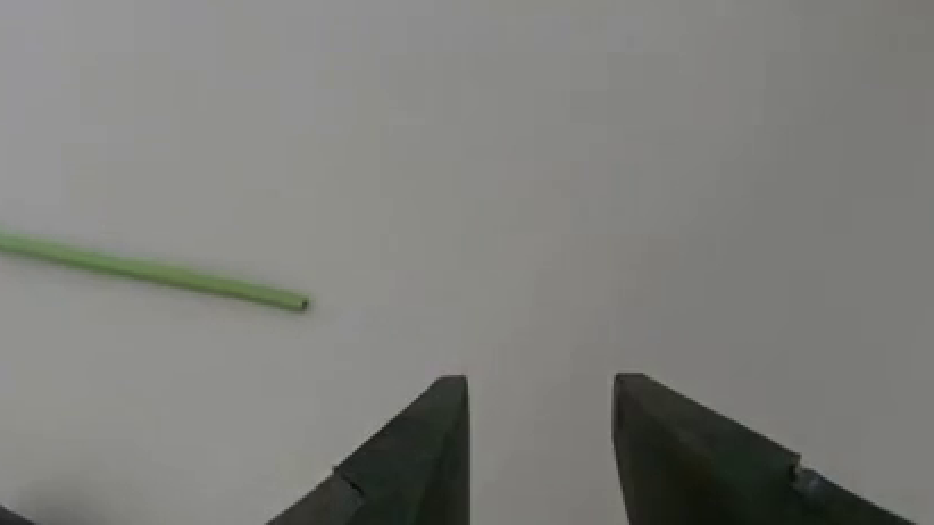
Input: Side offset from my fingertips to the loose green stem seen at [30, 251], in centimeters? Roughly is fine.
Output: Left 15 cm.
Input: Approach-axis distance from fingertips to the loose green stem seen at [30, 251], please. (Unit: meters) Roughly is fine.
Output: 0.13 m.
